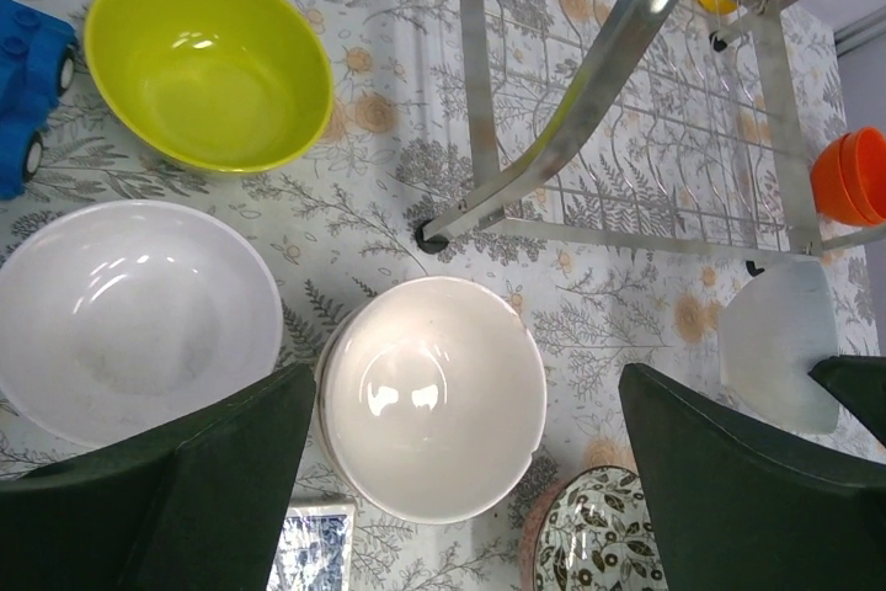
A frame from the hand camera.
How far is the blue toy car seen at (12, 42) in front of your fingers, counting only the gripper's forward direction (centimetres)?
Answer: 16.7 centimetres
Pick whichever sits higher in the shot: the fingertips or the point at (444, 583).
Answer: The fingertips
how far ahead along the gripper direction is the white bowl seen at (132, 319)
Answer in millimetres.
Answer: 77 millimetres
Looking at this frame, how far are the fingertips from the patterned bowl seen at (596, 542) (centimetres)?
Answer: 29.0 centimetres
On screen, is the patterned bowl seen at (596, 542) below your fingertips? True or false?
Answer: True
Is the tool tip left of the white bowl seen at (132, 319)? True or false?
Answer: False
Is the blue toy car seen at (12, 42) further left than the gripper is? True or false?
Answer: True
